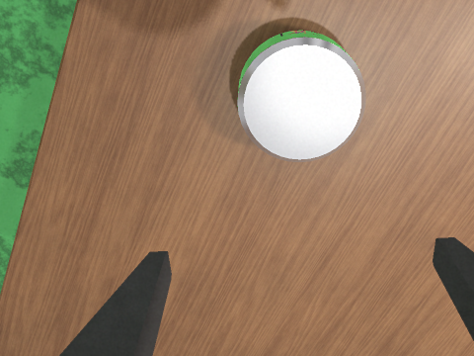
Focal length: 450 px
the spot at pixel (367,300) left or right of hand:
right
the spot at pixel (136,146) lateral offset from the fingertips (centimeters; count right as positive):
-10.5
fingertip-to-spot at pixel (37,262) lateral offset (centimeters; positive means right):
-20.2
the spot at pixel (37,262) vertical alignment error from the gripper's centerline, hand camera (centimeters; positive means down):
+15.2
